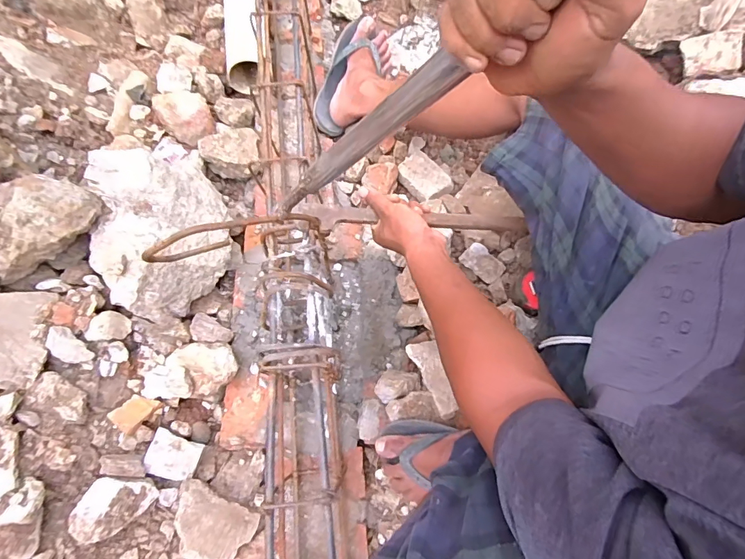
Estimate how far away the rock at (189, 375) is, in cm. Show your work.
Endpoints: (145, 373), (236, 372)
Actual size ≈ 15.0 cm
Apparent size = √((236 - 145)² + (373 - 372)²) = 91 px
Focal length ≈ 410 px
Depth = focal length × actual size / apparent size = 410 × 15.0 / 91 = 67.6 cm
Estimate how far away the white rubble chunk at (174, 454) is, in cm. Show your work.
Endpoints: (148, 447), (196, 468)
Actual size ≈ 7.9 cm
Apparent size = √((196 - 148)² + (468 - 447)²) = 52 px
Depth = focal length × actual size / apparent size = 410 × 7.9 / 52 = 62.3 cm
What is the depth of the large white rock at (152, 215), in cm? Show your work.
Endpoints: (157, 151), (157, 322)
Actual size ≈ 28.0 cm
Apparent size = 322 - 151 = 171 px
Depth = focal length × actual size / apparent size = 410 × 28.0 / 171 = 67.1 cm
